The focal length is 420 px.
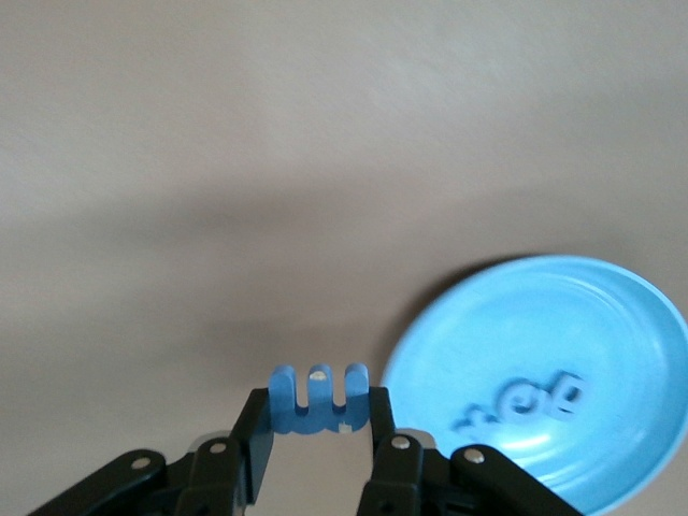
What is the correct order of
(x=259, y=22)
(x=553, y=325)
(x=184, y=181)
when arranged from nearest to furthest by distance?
(x=259, y=22), (x=184, y=181), (x=553, y=325)

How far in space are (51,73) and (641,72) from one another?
325mm

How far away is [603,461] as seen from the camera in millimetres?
285

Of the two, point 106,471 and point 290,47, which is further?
point 290,47

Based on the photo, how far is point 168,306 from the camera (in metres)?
0.260

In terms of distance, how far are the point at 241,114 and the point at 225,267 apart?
0.090m

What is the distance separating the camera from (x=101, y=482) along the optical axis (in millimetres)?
100

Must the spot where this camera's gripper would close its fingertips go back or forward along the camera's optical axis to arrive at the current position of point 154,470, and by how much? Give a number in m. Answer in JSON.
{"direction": "back", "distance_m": 0.058}

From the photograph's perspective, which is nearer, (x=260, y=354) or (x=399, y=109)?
(x=399, y=109)

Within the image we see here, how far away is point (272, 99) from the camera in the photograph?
23.0 centimetres

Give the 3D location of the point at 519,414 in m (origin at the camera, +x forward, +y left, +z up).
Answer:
(0.276, -0.116, -0.103)

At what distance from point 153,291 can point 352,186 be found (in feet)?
0.456

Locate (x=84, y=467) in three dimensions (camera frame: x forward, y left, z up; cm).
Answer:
(28.9, 18.4, -14.6)

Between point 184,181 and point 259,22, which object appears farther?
point 184,181

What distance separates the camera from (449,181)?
9.61 inches

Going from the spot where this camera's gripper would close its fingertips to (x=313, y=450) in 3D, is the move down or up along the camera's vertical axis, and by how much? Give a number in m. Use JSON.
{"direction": "down", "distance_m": 0.074}

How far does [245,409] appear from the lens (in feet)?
0.462

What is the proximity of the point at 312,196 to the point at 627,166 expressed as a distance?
18.7 centimetres

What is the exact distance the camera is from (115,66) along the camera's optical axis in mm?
224

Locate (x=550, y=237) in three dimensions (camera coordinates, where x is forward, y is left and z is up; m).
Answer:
(0.254, -0.126, 0.014)

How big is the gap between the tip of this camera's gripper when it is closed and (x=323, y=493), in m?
0.175

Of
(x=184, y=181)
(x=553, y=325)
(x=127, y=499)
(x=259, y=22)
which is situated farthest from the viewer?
(x=553, y=325)

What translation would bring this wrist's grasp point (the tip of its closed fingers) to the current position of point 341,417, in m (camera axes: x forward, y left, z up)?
(-0.020, -0.009, 0.005)

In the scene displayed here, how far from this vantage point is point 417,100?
232 millimetres

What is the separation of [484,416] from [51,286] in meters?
0.291

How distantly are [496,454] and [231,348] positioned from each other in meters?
0.197

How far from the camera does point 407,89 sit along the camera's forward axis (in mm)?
231
